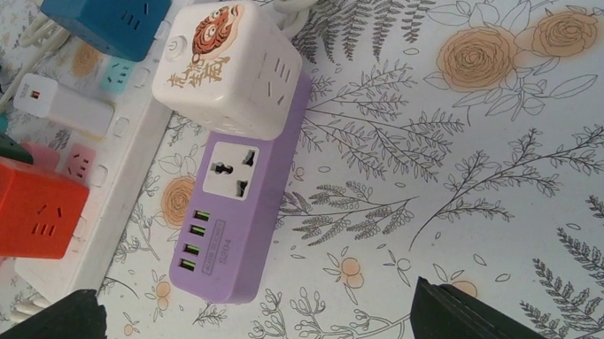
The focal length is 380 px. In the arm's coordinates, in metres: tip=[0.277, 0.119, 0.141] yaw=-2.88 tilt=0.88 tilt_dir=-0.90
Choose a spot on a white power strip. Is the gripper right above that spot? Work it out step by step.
White power strip: pixel (73, 273)
Spot straight below the gripper: (376, 309)
Gap right in the picture: about -0.211 m
Gap up in the picture: about 0.025 m
Picture right, in the arm's axes = (cos(yaw), sin(yaw)) = (cos(-2.88), sin(-2.88)) = (-0.966, -0.259)
Picture up, in the arm's axes = (-sin(yaw), cos(yaw)) = (0.259, -0.966)
Move = gap right * picture right + gap up * picture up = -0.211 * (-0.966, -0.259) + 0.025 * (0.259, -0.966) = (0.210, 0.030) m
Goal = tip + move = (0.277, 0.119) + (0.210, 0.030) = (0.487, 0.149) m
Length of the move = sqrt(0.210^2 + 0.030^2) = 0.212 m
Lined up (within 0.02 m)? 0.212 >= 0.02, so no
